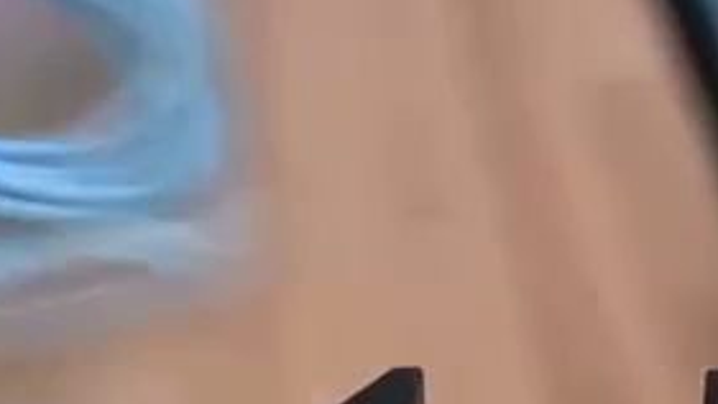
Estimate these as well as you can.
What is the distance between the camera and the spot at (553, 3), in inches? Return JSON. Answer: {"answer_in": 15.3}
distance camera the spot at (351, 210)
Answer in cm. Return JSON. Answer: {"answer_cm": 34.6}
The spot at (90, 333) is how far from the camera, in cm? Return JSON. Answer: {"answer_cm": 33.3}
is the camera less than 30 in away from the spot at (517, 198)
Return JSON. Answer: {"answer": true}
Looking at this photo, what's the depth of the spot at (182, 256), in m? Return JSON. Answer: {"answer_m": 0.326}
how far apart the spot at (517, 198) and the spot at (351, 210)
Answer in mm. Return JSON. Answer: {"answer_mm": 69}
